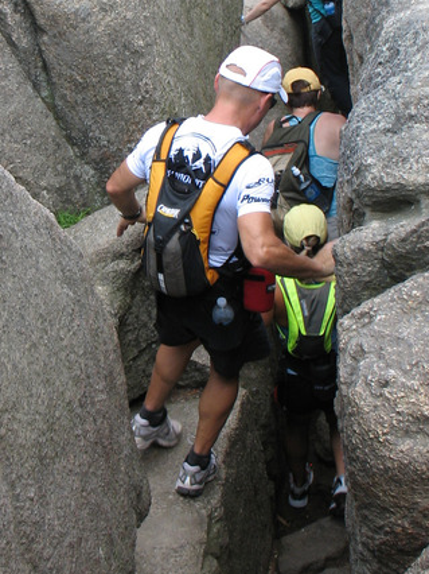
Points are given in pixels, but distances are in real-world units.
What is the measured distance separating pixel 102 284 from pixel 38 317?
7.80 feet

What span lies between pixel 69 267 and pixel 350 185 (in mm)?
1391

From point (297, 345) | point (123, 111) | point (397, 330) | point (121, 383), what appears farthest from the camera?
point (123, 111)

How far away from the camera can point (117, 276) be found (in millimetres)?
6339

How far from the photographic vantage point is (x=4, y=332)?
3.64m

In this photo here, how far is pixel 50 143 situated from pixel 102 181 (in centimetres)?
49

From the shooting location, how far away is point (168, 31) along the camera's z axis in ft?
24.8

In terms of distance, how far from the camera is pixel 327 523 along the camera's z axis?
22.1ft

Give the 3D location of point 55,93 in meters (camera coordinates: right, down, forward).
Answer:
(-1.14, -1.39, 6.99)

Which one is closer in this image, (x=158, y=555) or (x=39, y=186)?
(x=158, y=555)

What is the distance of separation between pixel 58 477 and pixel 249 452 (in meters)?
2.49

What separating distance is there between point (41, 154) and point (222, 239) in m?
2.44

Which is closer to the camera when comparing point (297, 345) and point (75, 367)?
point (75, 367)

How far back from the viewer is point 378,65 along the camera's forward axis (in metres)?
5.12

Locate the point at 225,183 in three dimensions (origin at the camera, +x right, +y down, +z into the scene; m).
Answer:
(0.05, -0.51, 4.91)

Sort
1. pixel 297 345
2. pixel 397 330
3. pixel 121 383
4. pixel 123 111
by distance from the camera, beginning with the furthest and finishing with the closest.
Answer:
pixel 123 111, pixel 297 345, pixel 121 383, pixel 397 330

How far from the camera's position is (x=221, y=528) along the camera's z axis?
218 inches

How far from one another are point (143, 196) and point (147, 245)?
2.16 metres

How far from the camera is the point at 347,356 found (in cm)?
384

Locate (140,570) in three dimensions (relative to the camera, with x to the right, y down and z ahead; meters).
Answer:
(-0.38, 1.41, 5.16)

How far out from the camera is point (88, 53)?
6850 mm

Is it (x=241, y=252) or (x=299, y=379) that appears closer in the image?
(x=241, y=252)

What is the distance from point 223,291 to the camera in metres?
5.26
